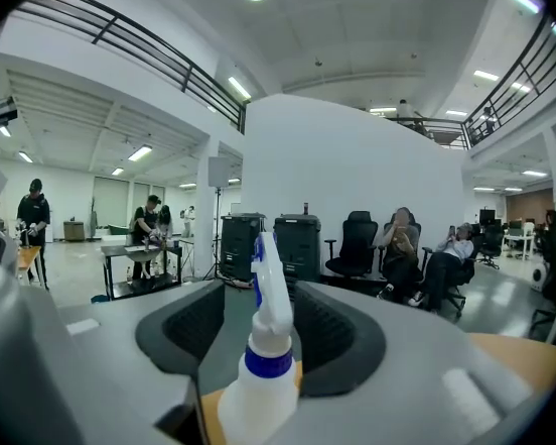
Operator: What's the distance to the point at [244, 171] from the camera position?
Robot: ~2.68 meters.
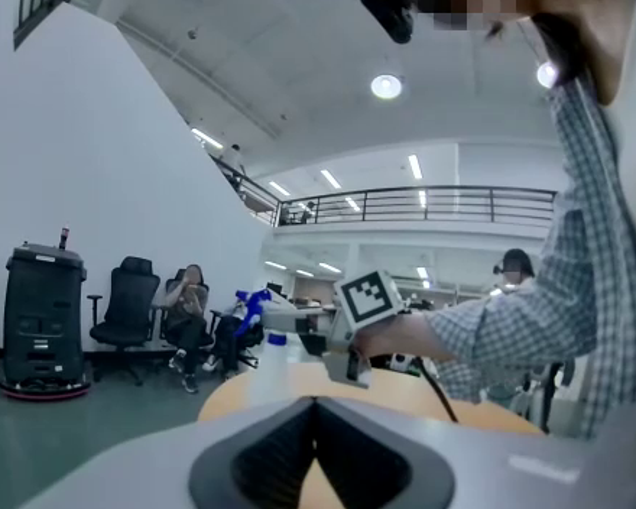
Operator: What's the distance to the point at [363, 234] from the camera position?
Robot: ~4.18 meters.
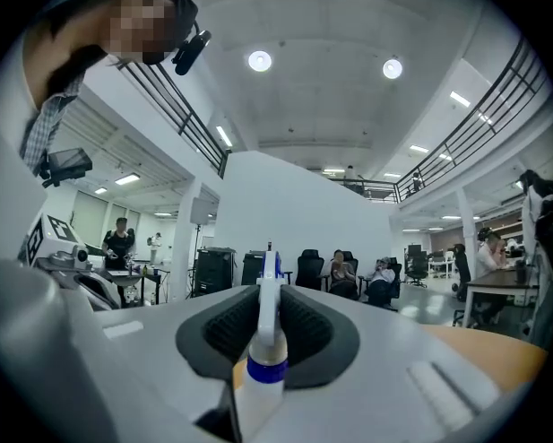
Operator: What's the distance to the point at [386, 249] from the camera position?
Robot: ~2.22 meters.
